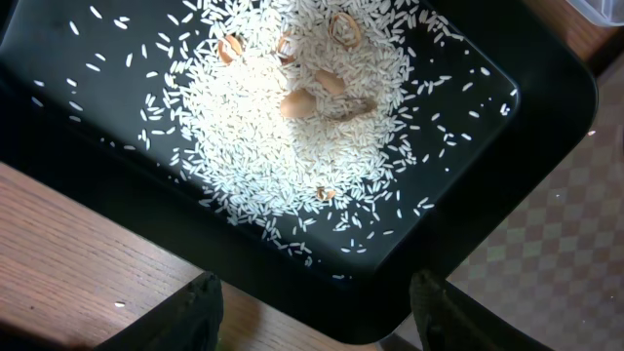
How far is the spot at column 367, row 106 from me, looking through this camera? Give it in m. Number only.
0.175
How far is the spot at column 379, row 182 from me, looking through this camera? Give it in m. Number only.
0.193
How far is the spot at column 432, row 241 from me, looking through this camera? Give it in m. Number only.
0.191
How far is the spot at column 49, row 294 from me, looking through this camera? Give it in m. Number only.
0.212
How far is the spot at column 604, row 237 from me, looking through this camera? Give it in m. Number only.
0.216
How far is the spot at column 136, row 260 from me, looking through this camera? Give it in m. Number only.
0.207
